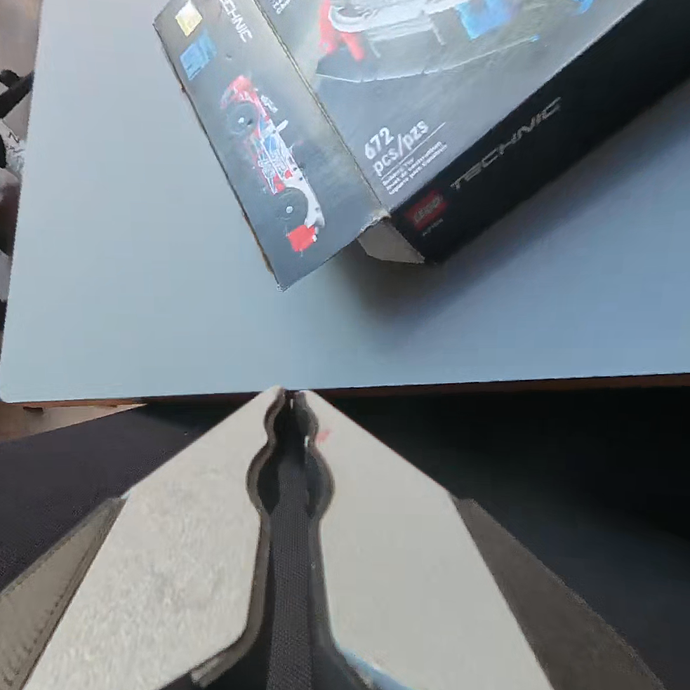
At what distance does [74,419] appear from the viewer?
5.590ft

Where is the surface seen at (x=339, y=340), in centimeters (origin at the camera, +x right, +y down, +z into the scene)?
(-0.6, 0.1, 39.0)

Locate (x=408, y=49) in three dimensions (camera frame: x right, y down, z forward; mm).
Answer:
(30, -147, 333)

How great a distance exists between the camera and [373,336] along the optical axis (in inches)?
14.88

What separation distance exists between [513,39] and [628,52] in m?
0.051

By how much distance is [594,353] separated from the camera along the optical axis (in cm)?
31.2

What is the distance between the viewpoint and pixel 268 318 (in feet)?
1.389

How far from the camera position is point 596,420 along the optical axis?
1.357ft

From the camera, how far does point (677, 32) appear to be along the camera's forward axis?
0.300 meters

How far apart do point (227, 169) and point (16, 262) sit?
380 millimetres

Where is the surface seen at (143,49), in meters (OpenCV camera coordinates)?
(-0.195, -0.270, 0.581)

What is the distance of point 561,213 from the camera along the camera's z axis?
341 millimetres

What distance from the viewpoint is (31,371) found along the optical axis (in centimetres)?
55.5

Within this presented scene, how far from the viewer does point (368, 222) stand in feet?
1.031
